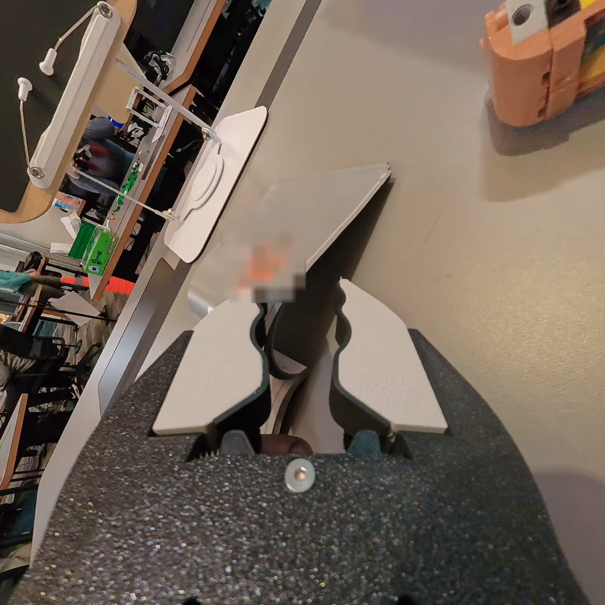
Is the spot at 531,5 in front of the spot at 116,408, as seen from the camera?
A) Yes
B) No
B) No
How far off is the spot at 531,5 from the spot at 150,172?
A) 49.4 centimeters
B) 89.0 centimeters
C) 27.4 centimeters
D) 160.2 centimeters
D) 160.2 centimeters
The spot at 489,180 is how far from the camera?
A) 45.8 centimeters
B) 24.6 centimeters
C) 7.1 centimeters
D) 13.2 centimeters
D) 13.2 centimeters
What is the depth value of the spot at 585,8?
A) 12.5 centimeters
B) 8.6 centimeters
B) 8.6 centimeters
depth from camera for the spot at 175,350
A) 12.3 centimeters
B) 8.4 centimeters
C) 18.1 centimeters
B) 8.4 centimeters
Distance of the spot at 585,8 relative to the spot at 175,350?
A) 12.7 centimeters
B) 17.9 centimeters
B) 17.9 centimeters
